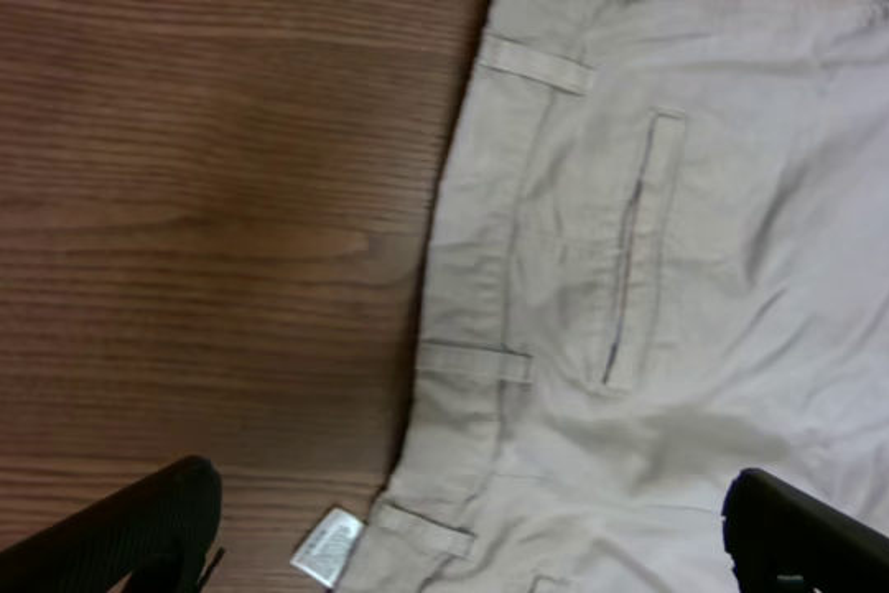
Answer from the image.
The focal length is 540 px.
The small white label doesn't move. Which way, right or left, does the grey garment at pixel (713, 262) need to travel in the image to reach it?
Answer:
Left
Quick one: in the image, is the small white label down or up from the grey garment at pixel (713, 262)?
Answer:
Down
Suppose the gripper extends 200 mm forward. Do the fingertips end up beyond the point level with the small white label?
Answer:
Yep
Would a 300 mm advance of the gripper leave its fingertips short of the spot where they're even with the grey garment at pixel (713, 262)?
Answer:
Nope
